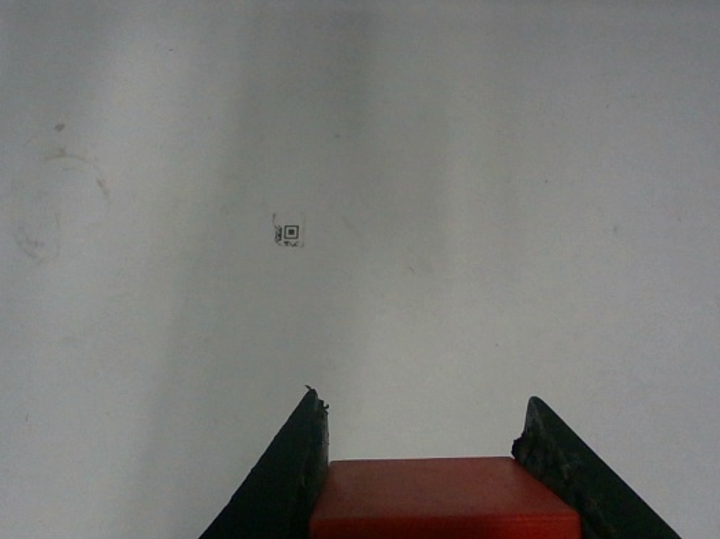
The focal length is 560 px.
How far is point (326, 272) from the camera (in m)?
0.283
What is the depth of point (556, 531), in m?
0.072
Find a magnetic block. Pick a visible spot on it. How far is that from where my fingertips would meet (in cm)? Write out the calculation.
Where the fingertips would meet: pixel (426, 417), depth ≈ 10.1 cm
Magnetic block: pixel (467, 531), depth ≈ 6.9 cm
Ahead = object depth - fingertip depth = 6.9 - 10.1 = -3.2 cm
Right of the fingertips ≈ 0.2 cm
Down from the fingertips ≈ 0.7 cm
Total distance = sqrt(ahead^2 + right^2 + down^2) = sqrt((-3.2)^2 + 0.2^2 + 0.7^2) = 3.3 cm
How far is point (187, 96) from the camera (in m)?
0.316
